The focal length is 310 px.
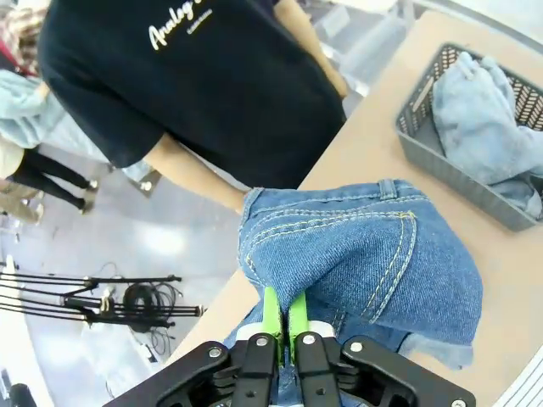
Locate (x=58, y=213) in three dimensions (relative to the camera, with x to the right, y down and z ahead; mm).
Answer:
(-2300, 93, 2803)

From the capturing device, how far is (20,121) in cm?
113.4

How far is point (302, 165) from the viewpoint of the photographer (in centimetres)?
72.0

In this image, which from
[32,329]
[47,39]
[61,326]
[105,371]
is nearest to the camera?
[47,39]

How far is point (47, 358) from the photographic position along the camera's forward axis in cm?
243.6

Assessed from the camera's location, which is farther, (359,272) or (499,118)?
(499,118)

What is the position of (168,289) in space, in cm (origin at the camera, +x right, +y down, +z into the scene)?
(-64.1, 53.3, 182.5)

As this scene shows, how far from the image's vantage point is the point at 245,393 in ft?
0.25

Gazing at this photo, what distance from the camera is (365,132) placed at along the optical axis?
0.60m

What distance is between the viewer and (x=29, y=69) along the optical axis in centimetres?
124.7

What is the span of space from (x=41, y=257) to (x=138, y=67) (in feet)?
11.58

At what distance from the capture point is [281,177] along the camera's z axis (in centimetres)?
70.9

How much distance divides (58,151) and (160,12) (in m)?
3.56

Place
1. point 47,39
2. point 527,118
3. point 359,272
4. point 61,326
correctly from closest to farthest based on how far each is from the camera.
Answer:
point 359,272 → point 47,39 → point 527,118 → point 61,326

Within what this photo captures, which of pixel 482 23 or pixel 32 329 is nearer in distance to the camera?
pixel 482 23

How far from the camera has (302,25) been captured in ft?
1.91

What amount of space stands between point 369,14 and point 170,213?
183.2 centimetres

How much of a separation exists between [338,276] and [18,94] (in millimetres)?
1614

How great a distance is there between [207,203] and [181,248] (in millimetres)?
325

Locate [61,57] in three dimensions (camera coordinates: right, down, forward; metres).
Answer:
(-0.301, -0.212, 0.336)

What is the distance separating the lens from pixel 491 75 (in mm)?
386

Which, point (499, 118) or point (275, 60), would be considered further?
point (275, 60)

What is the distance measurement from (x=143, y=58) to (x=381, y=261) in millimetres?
422
